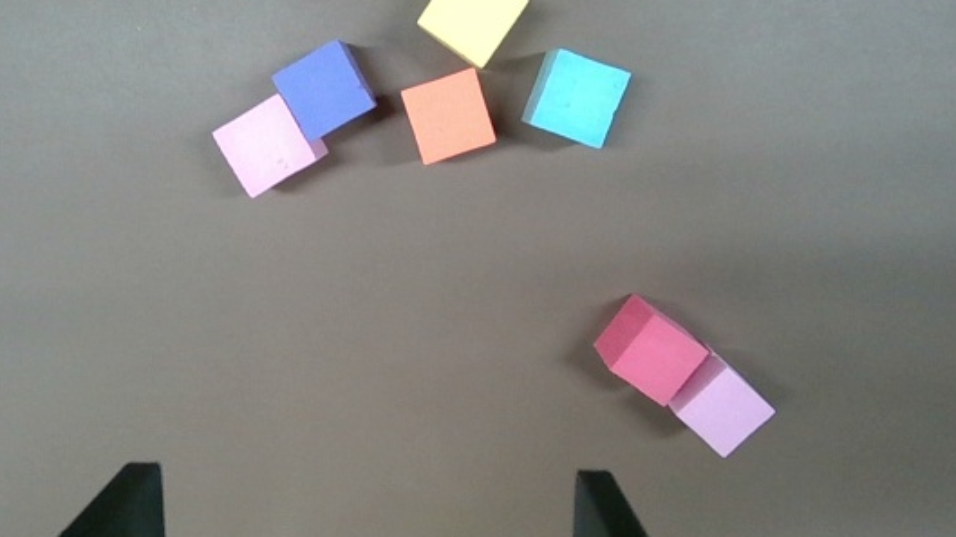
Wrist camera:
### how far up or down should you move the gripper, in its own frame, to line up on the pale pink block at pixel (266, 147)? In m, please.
0.101 meters up

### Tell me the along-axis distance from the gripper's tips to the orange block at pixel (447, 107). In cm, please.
38.8 centimeters

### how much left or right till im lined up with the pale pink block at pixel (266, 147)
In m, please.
0.107 meters left

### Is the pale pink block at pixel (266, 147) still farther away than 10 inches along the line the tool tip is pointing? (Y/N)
Y

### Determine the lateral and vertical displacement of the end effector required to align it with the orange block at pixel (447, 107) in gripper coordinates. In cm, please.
3.5 centimeters right, 13.1 centimeters up

